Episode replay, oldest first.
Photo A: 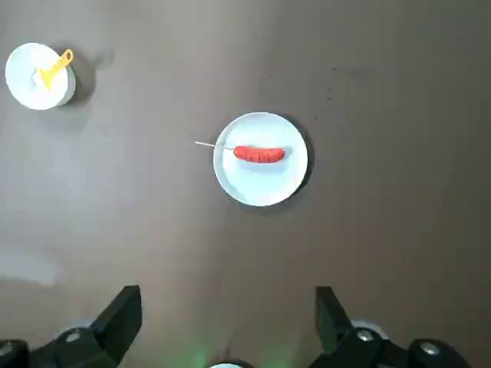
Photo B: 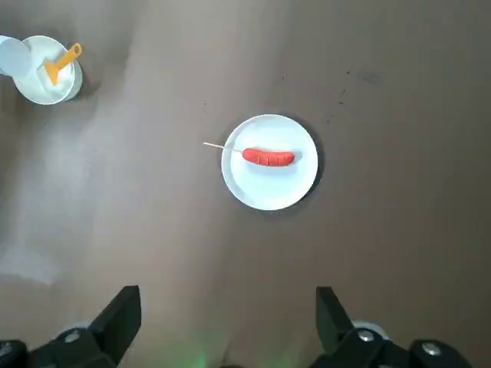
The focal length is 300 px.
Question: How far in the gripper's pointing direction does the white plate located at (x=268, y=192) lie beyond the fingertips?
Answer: approximately 439 millimetres

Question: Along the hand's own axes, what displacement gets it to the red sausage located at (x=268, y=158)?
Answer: right by 49 millimetres; up by 57 millimetres; forward by 410 millimetres

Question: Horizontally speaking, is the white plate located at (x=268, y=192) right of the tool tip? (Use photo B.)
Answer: yes

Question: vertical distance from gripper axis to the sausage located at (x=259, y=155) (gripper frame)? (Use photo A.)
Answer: up by 64 millimetres

